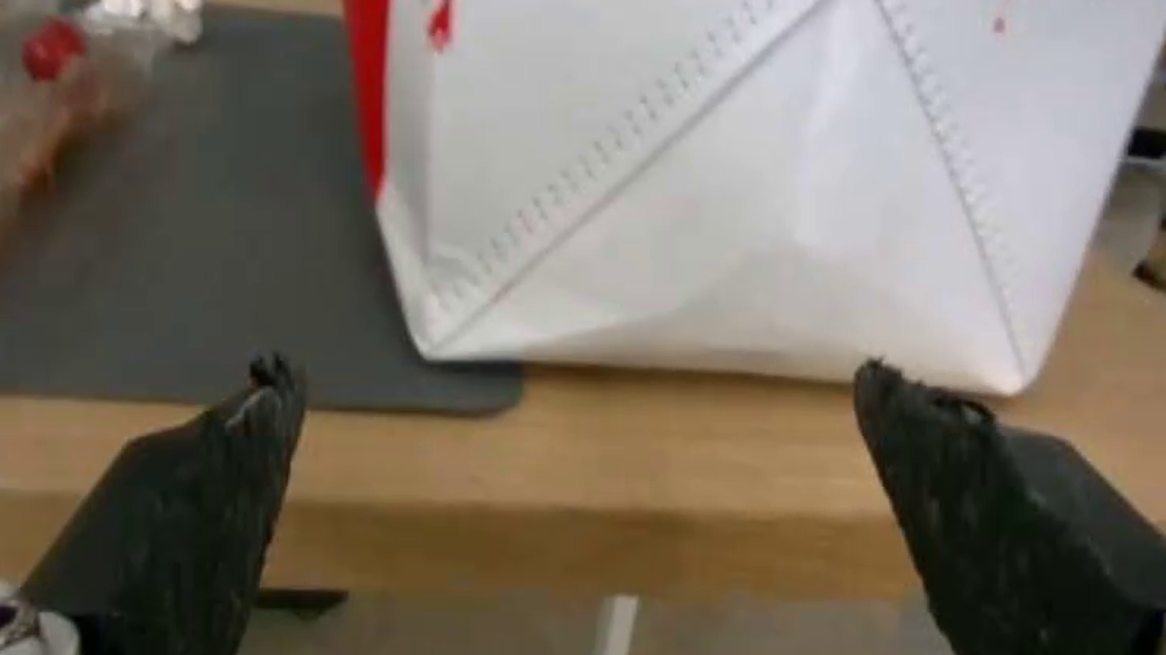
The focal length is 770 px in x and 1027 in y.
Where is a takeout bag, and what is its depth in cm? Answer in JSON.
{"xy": [778, 99], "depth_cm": 19.8}
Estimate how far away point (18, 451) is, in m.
0.182
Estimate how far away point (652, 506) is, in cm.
19.7
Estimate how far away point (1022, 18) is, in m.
0.196
